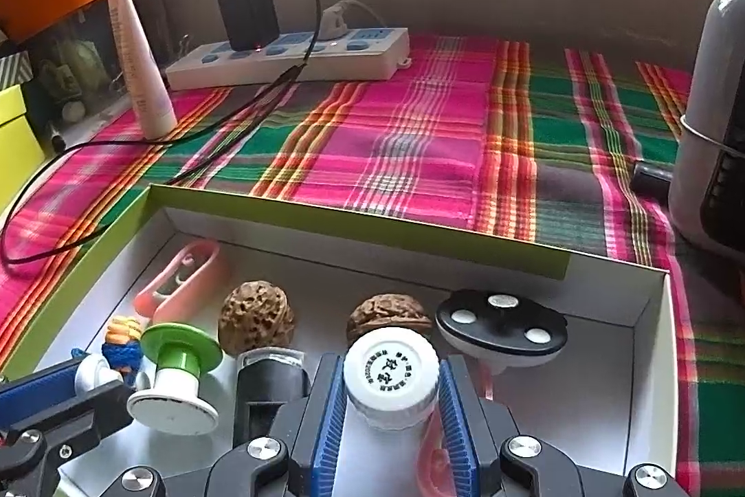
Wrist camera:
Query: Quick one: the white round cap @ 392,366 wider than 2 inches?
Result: No
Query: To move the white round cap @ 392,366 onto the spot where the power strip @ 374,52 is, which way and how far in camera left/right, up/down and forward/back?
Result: Left: 0.5 inches / up: 7.8 inches / forward: 8.0 inches
